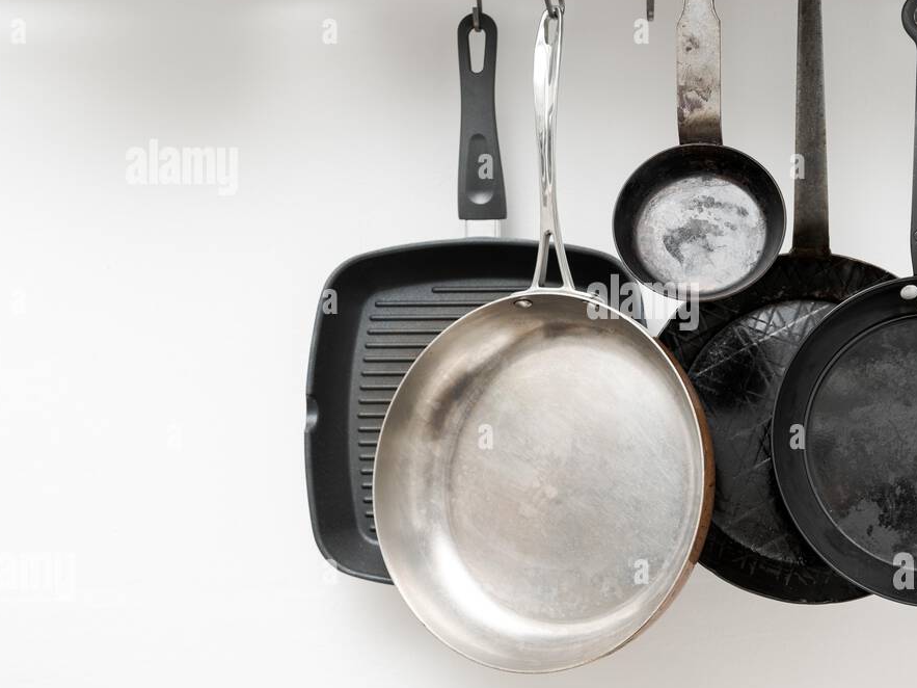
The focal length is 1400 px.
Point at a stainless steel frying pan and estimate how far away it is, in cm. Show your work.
Position in the image: (543, 464)
Edges: (533, 668), (560, 9)
Size in pixels = √((560 - 533)² + (668 - 9)²) = 660 px
Physical size ≈ 53.5 cm
Depth = focal length × physical size / size in pixels = 1400 × 53.5 / 660 = 113.5 cm
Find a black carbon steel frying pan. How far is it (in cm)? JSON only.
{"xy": [759, 365], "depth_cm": 116.0}
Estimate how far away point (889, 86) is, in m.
1.207
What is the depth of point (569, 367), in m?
1.156
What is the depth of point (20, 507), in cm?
121.2
